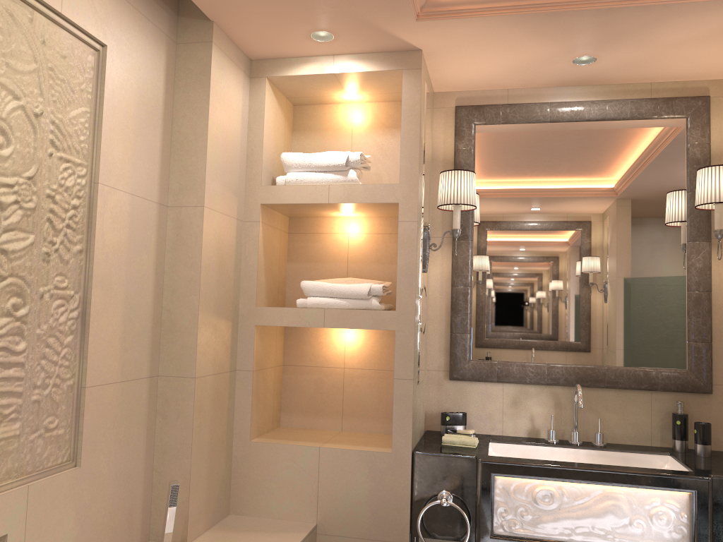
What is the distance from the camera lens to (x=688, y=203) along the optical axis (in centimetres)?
278

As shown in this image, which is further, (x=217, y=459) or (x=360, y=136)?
(x=360, y=136)

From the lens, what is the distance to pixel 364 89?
2.87 m

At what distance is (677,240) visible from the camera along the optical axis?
2.78 meters

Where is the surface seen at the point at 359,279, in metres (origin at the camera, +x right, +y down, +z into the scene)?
(-0.01, 0.04, 2.77)

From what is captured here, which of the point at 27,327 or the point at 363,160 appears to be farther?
the point at 363,160

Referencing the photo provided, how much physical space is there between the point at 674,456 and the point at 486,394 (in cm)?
81

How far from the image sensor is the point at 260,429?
9.00ft

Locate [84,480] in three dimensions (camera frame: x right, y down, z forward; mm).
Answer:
(-855, 648, 1931)

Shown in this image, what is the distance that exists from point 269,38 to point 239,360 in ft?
4.41

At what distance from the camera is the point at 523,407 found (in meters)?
2.88

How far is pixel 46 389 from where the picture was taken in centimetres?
180

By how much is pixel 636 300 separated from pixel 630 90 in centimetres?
97

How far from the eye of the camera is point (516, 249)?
293 cm

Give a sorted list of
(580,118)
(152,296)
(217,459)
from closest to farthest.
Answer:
(152,296) → (217,459) → (580,118)

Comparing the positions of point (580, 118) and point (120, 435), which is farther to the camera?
point (580, 118)

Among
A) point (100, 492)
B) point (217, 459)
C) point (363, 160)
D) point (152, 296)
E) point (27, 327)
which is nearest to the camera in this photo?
point (27, 327)

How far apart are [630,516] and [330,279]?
1501 mm

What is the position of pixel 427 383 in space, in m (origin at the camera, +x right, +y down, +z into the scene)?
(0.31, 0.54, 2.98)

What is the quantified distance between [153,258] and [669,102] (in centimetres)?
232

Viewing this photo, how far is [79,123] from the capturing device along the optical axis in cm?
192

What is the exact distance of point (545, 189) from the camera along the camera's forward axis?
2.92 meters

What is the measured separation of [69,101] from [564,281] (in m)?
2.13
